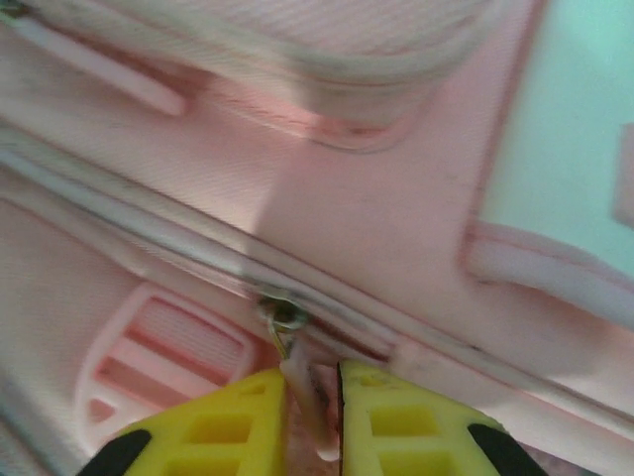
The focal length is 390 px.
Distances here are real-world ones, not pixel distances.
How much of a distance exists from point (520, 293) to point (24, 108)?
11.2 centimetres

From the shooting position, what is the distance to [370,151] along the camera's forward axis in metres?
0.09

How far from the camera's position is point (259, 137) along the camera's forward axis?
0.274 feet

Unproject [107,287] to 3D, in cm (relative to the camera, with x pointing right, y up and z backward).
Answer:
(-4.6, -1.1, -8.7)

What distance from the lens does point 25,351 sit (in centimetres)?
8.3

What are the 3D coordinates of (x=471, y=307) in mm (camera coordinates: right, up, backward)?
(34, -15, -84)

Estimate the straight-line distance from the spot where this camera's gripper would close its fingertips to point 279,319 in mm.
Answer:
24

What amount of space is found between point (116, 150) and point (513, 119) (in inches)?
3.37

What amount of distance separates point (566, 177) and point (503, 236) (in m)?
0.02

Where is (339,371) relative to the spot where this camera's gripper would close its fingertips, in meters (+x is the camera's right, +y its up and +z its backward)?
(0.005, 0.006, 0.009)

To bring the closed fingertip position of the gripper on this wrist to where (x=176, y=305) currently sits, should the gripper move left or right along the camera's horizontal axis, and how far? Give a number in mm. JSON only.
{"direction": "left", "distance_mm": 31}

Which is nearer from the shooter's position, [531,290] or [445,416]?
[445,416]

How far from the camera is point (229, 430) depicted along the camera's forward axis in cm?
6.6

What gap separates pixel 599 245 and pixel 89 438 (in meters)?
0.11

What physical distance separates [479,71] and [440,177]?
0.03 m

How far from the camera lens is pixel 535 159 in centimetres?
8.2

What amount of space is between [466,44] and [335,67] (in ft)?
0.09

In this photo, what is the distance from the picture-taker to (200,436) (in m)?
0.06

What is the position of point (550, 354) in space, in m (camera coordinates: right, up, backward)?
(0.053, -0.026, -0.086)

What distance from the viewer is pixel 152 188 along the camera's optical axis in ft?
0.27

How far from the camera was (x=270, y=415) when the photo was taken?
67 mm

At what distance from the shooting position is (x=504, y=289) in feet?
0.28

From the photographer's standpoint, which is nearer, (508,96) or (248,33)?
(248,33)
